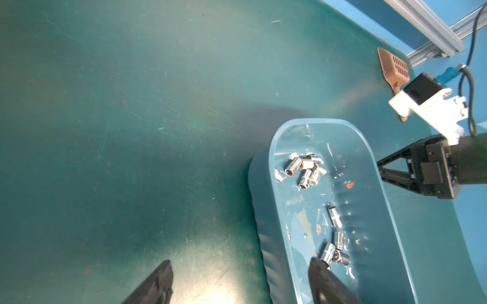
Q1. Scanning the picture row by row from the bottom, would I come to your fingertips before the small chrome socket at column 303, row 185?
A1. Yes.

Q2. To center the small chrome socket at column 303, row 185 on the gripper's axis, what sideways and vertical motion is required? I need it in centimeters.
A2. Shift 7.9 cm right and 4.0 cm down.

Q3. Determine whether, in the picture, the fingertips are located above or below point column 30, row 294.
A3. In the picture, the fingertips are above point column 30, row 294.

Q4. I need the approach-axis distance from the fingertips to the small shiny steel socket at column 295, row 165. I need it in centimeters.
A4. Roughly 12.6 cm.

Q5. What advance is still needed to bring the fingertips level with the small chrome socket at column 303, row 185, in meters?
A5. Roughly 0.117 m ahead of the tips.

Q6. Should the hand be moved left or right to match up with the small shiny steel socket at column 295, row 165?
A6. Right for the small shiny steel socket at column 295, row 165.

